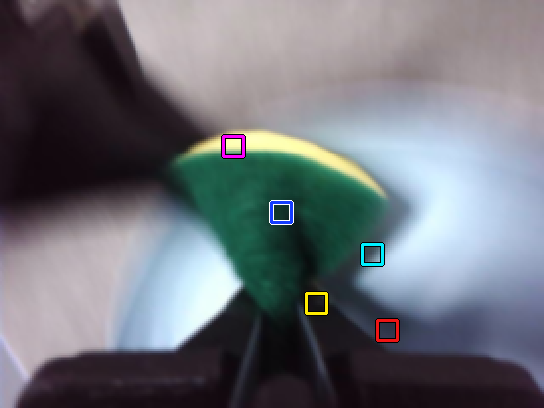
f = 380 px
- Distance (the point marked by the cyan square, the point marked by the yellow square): 13.7 cm
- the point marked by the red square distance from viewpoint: 23.0 cm
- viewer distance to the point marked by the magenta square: 16.0 cm
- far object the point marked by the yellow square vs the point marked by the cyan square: the point marked by the cyan square
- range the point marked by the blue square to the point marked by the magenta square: 5.0 cm
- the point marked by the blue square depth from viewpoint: 12.2 cm
